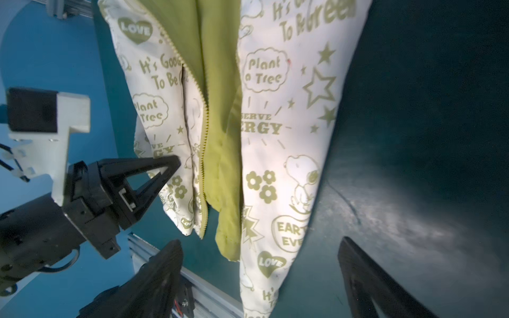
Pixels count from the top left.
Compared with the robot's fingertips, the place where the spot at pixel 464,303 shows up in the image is lower.
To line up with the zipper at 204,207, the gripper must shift left.
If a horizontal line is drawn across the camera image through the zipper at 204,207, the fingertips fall below it.
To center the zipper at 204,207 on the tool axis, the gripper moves 3.0 in to the left and 4.4 in down.
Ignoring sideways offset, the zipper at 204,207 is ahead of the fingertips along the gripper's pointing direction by 5.6 in.
